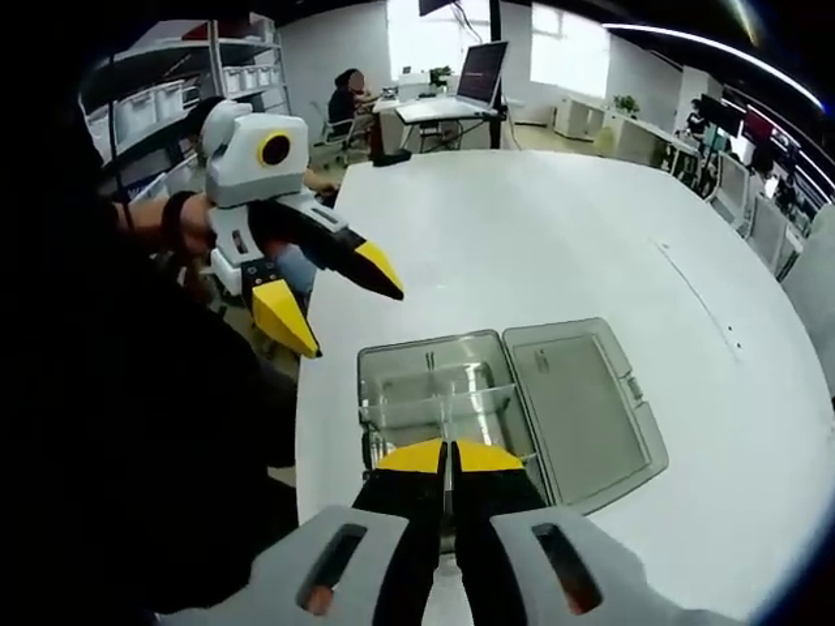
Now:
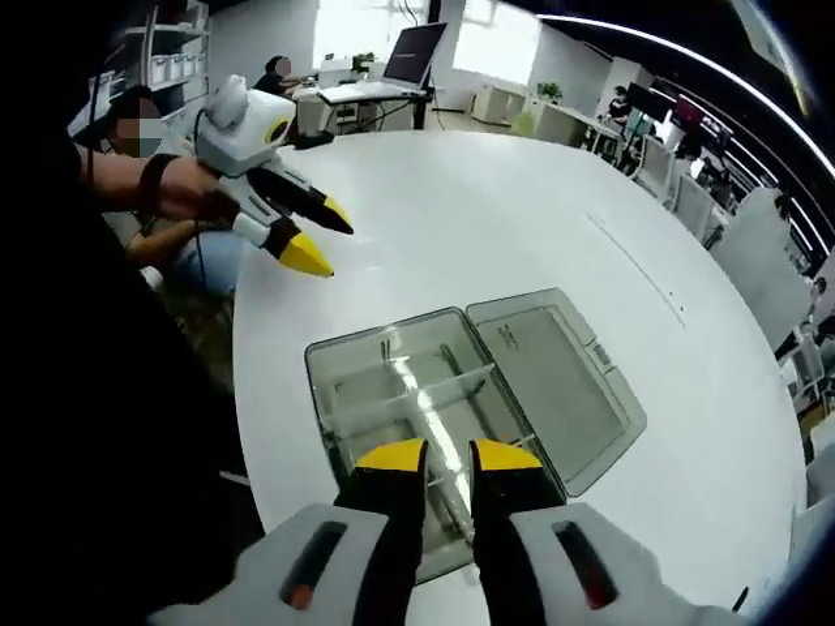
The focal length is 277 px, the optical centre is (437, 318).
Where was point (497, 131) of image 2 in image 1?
[576, 148]
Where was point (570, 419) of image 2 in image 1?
[588, 447]
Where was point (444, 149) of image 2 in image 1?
[515, 170]
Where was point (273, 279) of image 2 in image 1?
[344, 287]
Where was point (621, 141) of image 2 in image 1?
[700, 158]
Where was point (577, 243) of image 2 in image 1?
[637, 271]
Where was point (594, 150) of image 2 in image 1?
[674, 168]
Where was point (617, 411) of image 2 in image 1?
[639, 447]
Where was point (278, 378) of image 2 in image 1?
[336, 373]
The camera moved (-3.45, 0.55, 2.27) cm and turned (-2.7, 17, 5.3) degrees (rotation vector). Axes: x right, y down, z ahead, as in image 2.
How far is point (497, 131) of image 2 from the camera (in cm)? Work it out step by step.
In image 1: (576, 148)
Lens distortion: too large to triangulate
Estimated depth ≈ 354.3 cm
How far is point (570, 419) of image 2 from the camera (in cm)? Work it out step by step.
In image 1: (588, 447)
Lens distortion: too large to triangulate
Estimated depth ≈ 19.1 cm
